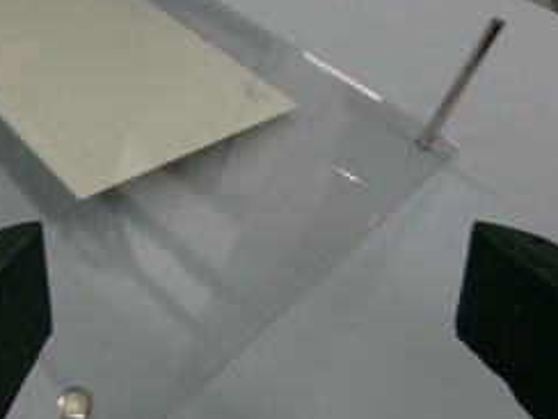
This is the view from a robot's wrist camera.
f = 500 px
> Tell me which of the short stud at x=72, y=410 and the upright pin at x=465, y=78 is more distant from the lens.
upright pin
> Is the spot at x=197, y=154 farther from the camera than the spot at x=202, y=83, or is it the other way around?
spot at x=202, y=83
> how far away is the spot at x=113, y=19 from the camera in this shot
(in millimeters) Just the number.
298
> In terms of distance to the camera, which is greater: the spot at x=504, y=37 or the spot at x=154, y=410?
spot at x=504, y=37
> So how far away from us is the spot at x=195, y=410 in this picture? (in millimeters) Just the number.
158
